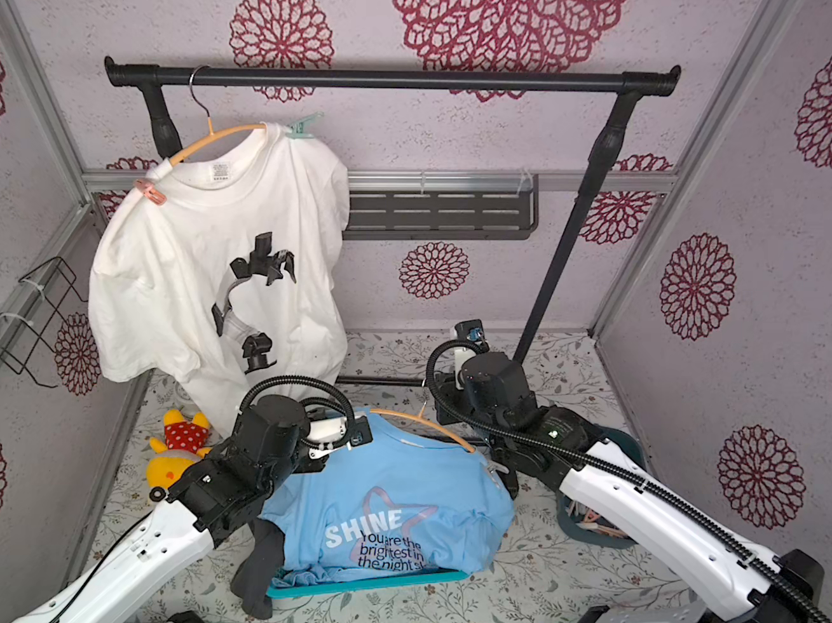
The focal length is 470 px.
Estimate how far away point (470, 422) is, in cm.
53.7
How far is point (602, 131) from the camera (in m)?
0.593
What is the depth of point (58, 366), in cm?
90.2
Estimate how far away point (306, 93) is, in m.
0.842
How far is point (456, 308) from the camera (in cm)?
123.3
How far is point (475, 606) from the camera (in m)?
0.820
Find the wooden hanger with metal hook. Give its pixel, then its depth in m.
(214, 134), 0.612 m
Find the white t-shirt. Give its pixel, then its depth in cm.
(215, 280), 73.7 cm
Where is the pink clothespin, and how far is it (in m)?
(152, 194), 0.581 m
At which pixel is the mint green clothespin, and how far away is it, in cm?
(297, 131), 68.3 cm
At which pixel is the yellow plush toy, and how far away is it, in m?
(182, 438), 0.958 m
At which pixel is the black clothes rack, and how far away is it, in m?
(150, 79), 0.557 m
